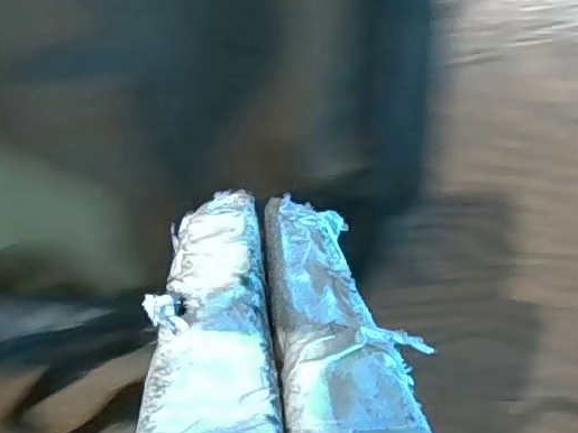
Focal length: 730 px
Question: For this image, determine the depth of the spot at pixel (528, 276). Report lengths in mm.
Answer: Close to 370 mm.

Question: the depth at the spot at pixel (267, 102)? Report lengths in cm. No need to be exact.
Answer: Approximately 21 cm.

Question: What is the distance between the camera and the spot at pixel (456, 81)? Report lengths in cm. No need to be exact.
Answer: Roughly 36 cm from the viewpoint.

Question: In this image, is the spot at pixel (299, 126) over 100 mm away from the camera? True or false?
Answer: True

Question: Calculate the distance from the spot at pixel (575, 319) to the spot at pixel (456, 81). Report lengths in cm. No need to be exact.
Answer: 13 cm

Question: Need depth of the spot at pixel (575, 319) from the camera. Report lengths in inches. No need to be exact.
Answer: About 14 in from the camera.

